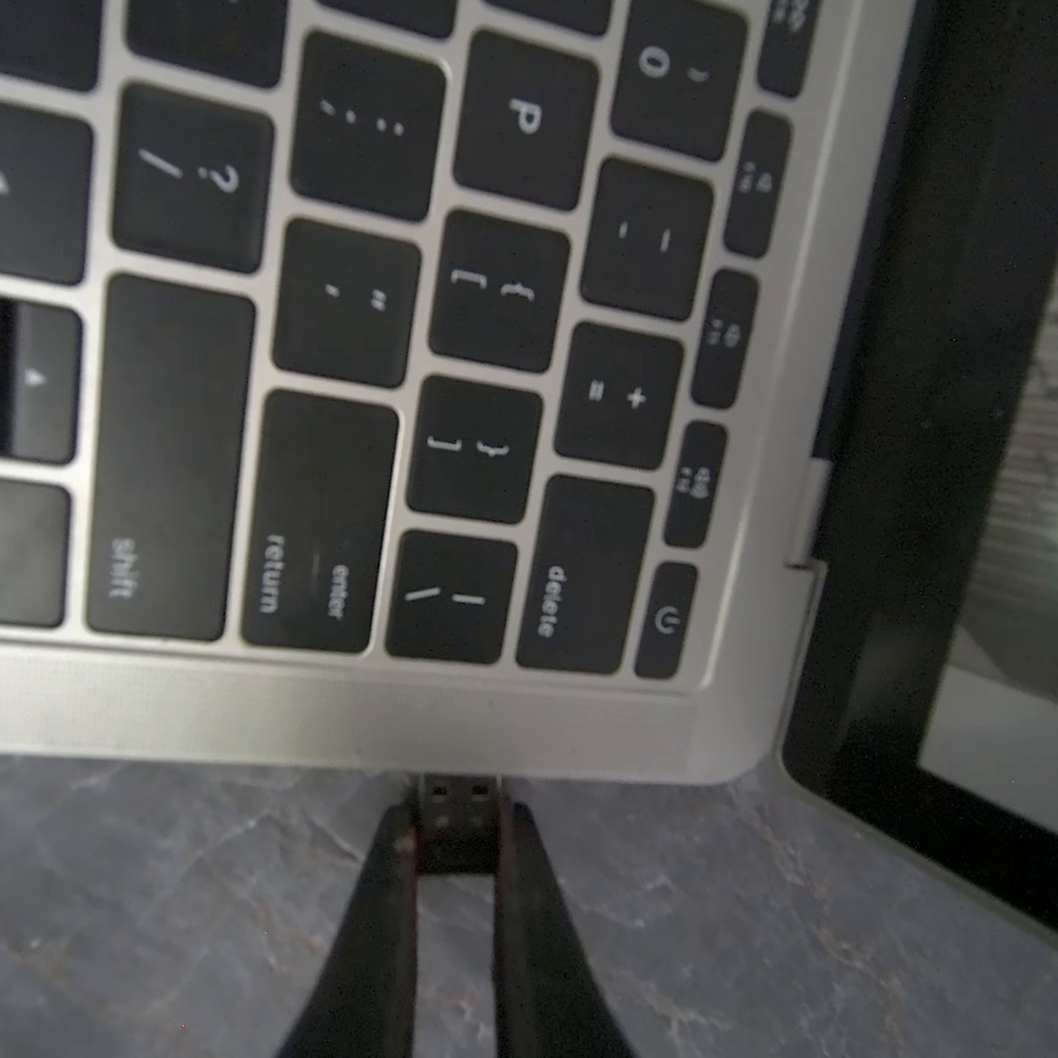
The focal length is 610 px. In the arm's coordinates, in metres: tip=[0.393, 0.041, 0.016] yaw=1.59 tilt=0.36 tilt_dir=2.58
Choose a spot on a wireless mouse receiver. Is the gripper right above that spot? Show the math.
Wireless mouse receiver: at (458, 806)
Spot straight below the gripper: (447, 847)
Error right in the picture ≈ 0.001 m
Error up in the picture ≈ 0.007 m
Picture right, in the arm's axes = (cos(yaw), sin(yaw)) = (cos(1.59), sin(1.59)) = (-0.019, 1.000)
Picture up, in the arm's axes = (-sin(yaw), cos(yaw)) = (-1.000, -0.019)
Move = error right × picture right + error up × picture up = 0.001 × (-0.019, 1.000) + 0.007 × (-1.000, -0.019) = (-0.007, 0.001) m
New position = tip + move = (0.393, 0.041) + (-0.007, 0.001) = (0.386, 0.042) m
Length of the move = √((-0.007)² + 0.001²) = 0.007 m
Lined up (within 0.02 m)? 0.007 < 0.02, so yes
